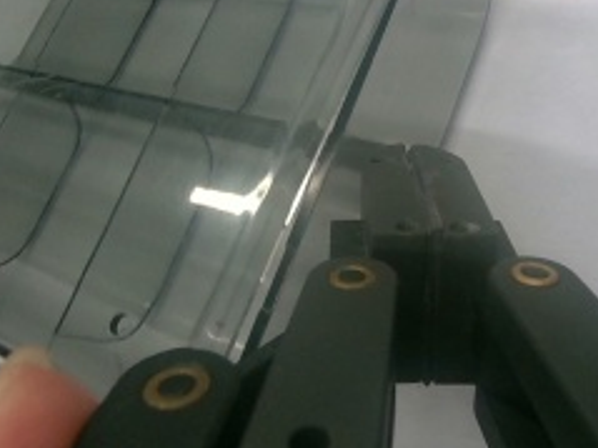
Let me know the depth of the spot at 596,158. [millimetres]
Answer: Its depth is about 108 mm.
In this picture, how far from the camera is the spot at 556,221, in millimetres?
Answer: Roughly 109 mm from the viewpoint.
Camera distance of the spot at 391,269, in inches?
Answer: Close to 2.9 in.
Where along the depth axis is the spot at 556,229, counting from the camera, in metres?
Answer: About 0.108 m.
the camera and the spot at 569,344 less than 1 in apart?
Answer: No.
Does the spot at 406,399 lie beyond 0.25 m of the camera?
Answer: No.
